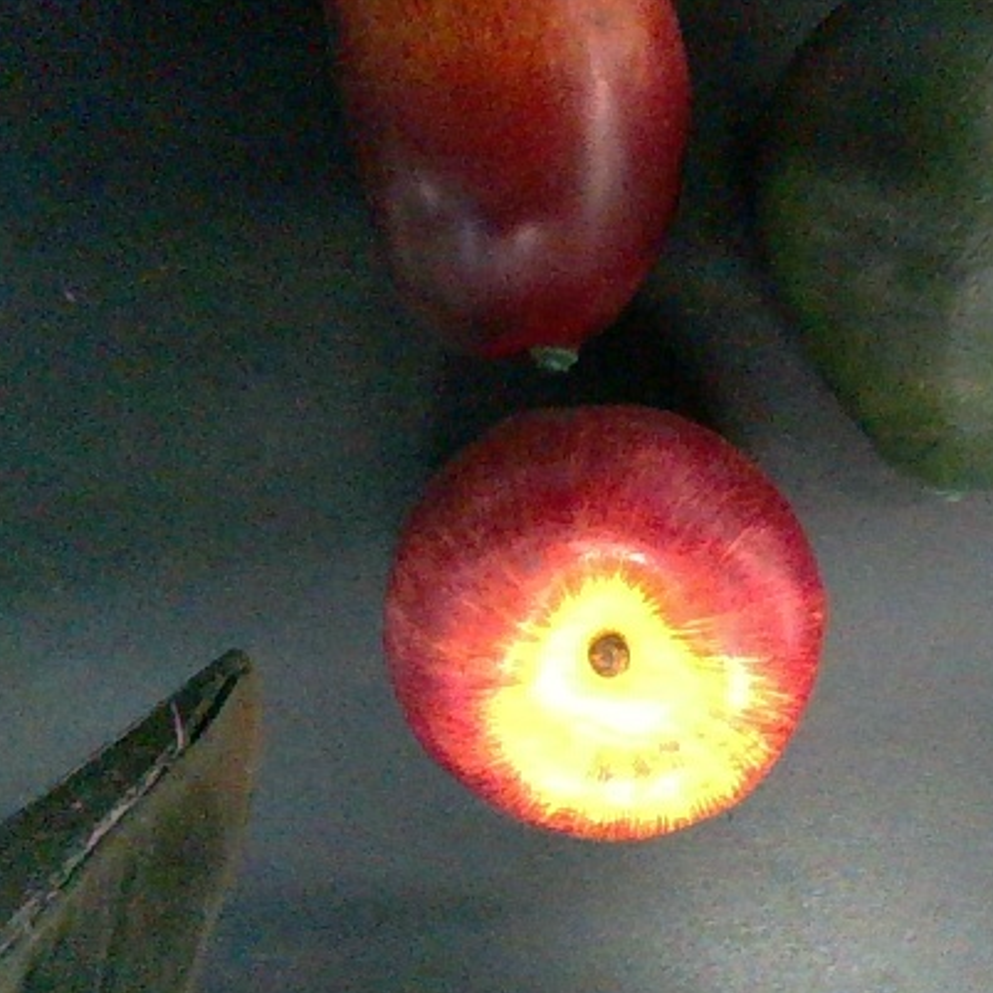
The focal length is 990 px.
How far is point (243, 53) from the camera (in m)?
0.205
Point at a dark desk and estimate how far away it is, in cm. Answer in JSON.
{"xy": [13, 364], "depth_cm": 21.2}
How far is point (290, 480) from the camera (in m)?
0.216
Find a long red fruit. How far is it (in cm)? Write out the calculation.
Position in the image: (507, 92)
Opposite edges: (344, 112), (687, 112)
Size in the image = 687 - 344 = 343 px
Real size ≈ 6.0 cm
Depth = focal length × real size / size in the image = 990 × 6.0 / 343 = 17.3 cm
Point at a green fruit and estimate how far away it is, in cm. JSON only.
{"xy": [927, 216], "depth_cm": 16.3}
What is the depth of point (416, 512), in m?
0.168
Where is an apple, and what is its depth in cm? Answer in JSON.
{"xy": [606, 648], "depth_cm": 15.1}
